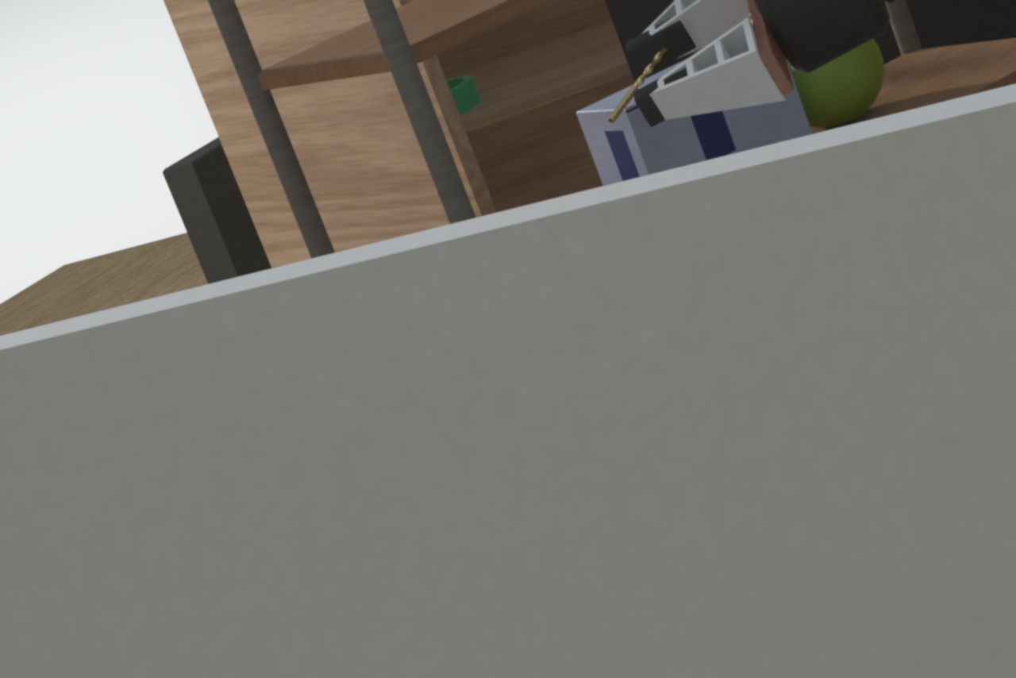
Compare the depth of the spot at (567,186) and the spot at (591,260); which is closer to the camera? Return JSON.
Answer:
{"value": "spot at (591,260)"}
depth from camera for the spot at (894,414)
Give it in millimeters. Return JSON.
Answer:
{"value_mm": 745}
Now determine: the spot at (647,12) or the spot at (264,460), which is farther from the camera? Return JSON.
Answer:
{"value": "spot at (647,12)"}
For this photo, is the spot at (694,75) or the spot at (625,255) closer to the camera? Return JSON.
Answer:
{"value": "spot at (625,255)"}
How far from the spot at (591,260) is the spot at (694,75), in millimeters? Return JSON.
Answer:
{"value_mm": 421}
